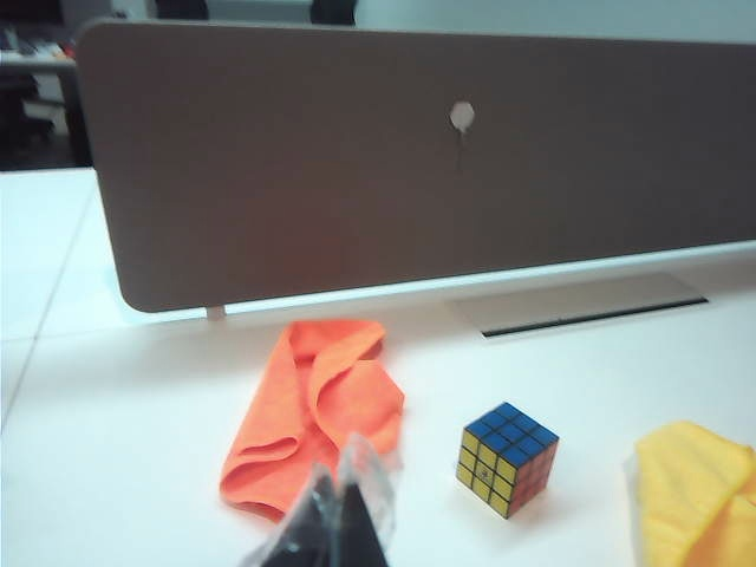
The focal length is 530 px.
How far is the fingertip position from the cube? 0.366 metres
